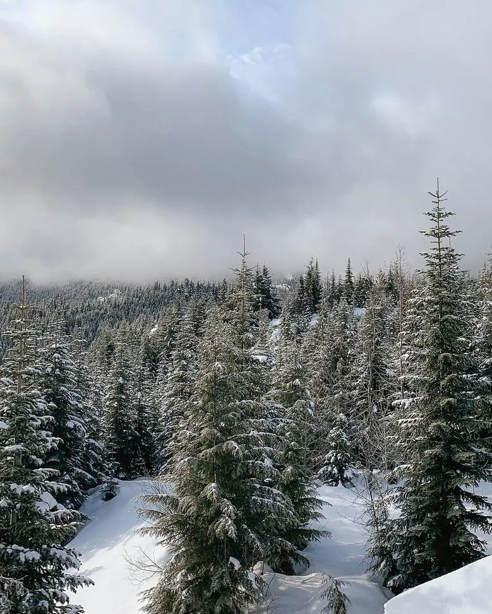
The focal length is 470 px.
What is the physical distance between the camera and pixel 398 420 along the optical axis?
15245 millimetres

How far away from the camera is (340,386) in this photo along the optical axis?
3057 cm

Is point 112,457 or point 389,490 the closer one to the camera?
point 389,490

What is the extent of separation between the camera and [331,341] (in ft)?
121

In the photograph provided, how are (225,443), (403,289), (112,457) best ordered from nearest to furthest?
1. (225,443)
2. (403,289)
3. (112,457)

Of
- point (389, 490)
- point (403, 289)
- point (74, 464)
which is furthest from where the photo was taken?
point (74, 464)

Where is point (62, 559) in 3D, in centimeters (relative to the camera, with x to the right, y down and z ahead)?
(-499, 688, 1366)

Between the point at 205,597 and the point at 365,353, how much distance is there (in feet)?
73.8

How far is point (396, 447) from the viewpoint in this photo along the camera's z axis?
1535 cm

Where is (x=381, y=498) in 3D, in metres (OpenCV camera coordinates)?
(4.74, 6.68, 16.61)

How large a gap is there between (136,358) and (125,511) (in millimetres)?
28788

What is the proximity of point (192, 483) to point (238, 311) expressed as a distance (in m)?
6.34

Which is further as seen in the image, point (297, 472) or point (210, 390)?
point (297, 472)

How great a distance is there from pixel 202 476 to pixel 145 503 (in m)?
2.41

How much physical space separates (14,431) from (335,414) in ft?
66.0

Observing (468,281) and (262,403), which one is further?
(468,281)

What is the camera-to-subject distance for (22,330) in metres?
17.8

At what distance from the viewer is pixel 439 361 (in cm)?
1446

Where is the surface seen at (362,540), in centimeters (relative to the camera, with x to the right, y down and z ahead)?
(565, 1118, 2307)

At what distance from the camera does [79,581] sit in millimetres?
14179

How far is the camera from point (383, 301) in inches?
1931

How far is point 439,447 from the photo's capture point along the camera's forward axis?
14.2m

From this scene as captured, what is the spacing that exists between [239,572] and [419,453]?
6.28 m
